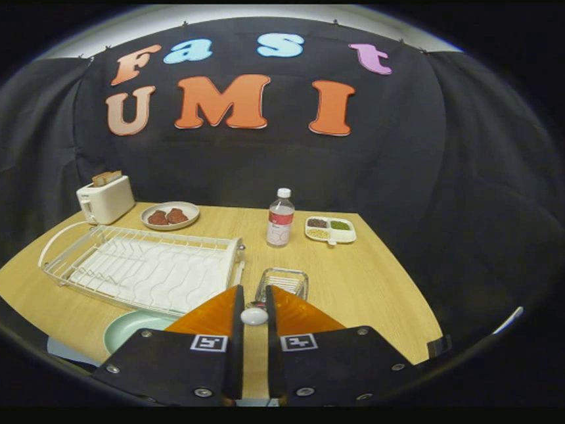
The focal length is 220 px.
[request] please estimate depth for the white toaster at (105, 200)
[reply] Around 50.1 cm
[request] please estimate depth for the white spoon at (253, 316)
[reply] Around 10.0 cm
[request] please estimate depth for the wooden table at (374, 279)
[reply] Around 45.6 cm
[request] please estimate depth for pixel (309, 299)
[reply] Around 39.8 cm
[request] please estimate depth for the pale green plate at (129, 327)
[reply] Around 23.5 cm
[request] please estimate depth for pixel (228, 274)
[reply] Around 34.7 cm
